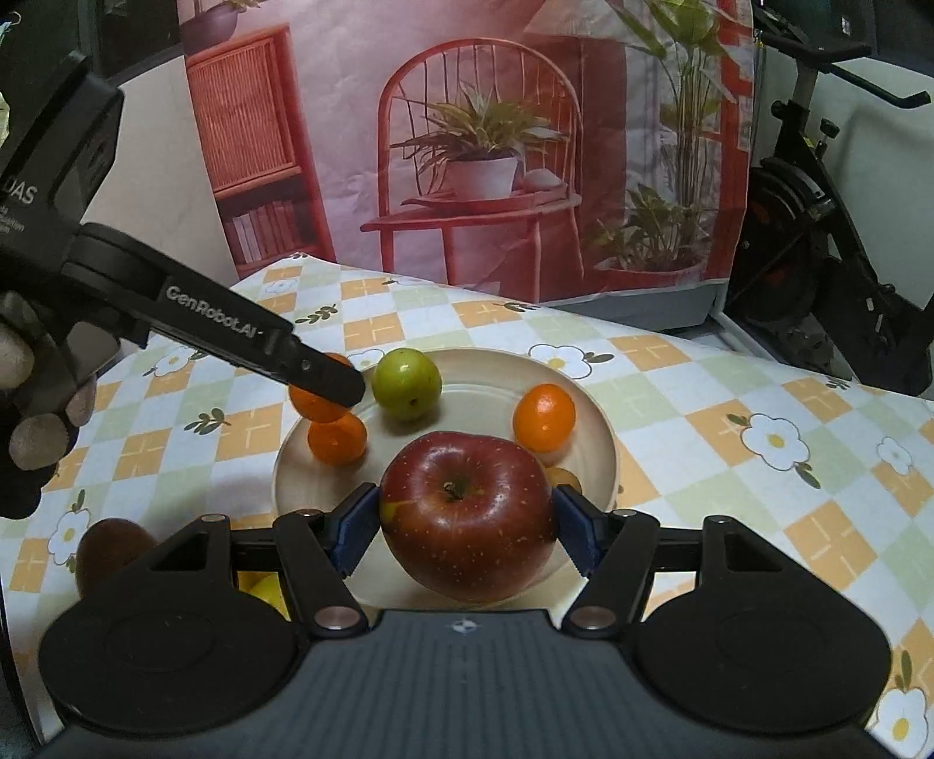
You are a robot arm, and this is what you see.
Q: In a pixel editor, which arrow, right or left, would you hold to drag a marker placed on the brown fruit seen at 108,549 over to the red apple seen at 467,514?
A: Right
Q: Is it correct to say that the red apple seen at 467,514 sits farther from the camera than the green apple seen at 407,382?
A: No
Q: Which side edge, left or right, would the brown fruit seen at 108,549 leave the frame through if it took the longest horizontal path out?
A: Right
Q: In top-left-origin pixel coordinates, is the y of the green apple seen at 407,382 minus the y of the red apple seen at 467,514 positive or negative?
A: Negative
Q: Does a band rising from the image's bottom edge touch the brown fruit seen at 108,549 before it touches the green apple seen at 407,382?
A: Yes
